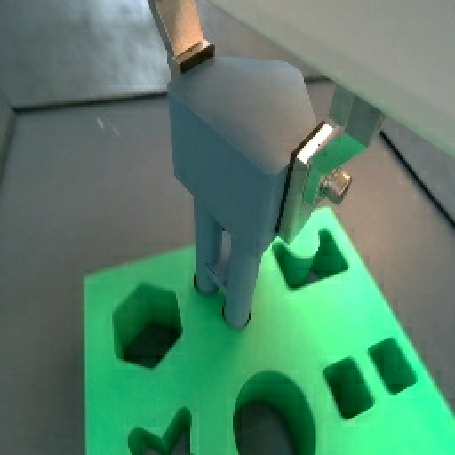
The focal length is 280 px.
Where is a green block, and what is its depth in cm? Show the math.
Position in the image: (320, 345)
Opposite edges: (86, 332), (402, 332)
Apparent span = 402 - 86 = 316 px
Real span: about 23.4 cm
Depth = focal length * real span / apparent span = 280 * 23.4 / 316 = 20.7 cm
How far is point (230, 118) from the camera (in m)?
0.122
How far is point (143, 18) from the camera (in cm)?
40.2
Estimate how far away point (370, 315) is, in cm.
21.6
